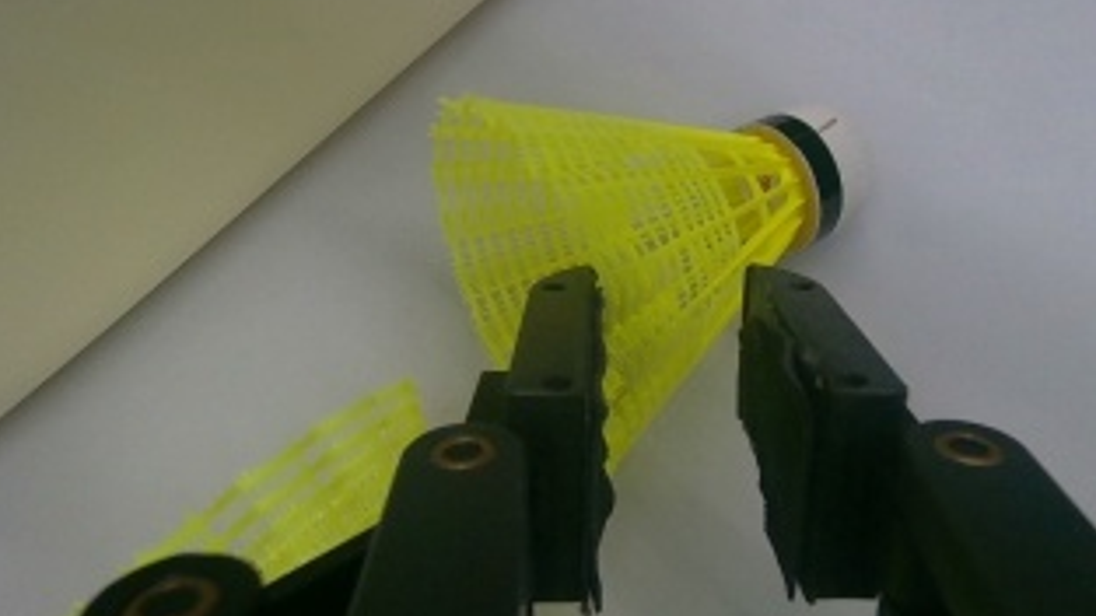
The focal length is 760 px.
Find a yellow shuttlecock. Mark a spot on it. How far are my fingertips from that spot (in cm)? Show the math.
Where the fingertips would meet: at (668, 323), depth ≈ 11.2 cm
Yellow shuttlecock: at (656, 201), depth ≈ 11.1 cm
Ahead = object depth − fingertip depth = 11.1 − 11.2 = -0.1 cm
Right of the fingertips ≈ -0.2 cm
Down from the fingertips ≈ -1.8 cm
Straight-line distance = √(ahead² + right² + down²) = √((-0.1)² + (-0.2)² + (-1.8)²) = 1.8 cm
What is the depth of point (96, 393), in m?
0.15
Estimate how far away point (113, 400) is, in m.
0.15
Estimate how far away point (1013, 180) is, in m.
0.16
